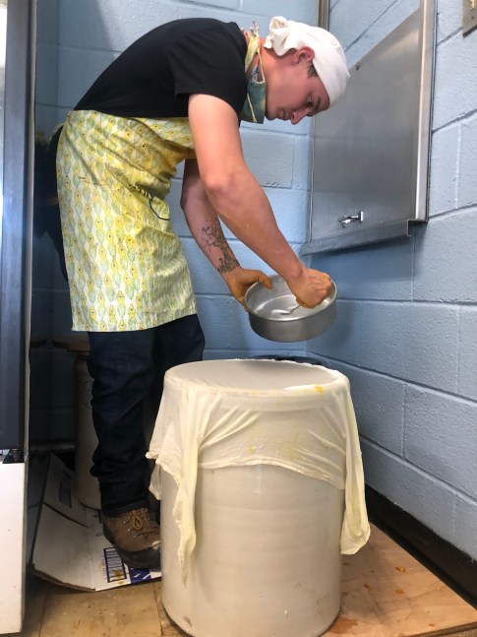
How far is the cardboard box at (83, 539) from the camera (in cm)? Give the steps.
Edges: (52, 455), (160, 577)
Real size ≈ 35.7 cm
Apparent size = √((160 - 52)² + (577 - 455)²) = 163 px
Focal length ≈ 480 px
Depth = focal length · real size / apparent size = 480 · 35.7 / 163 = 105.1 cm
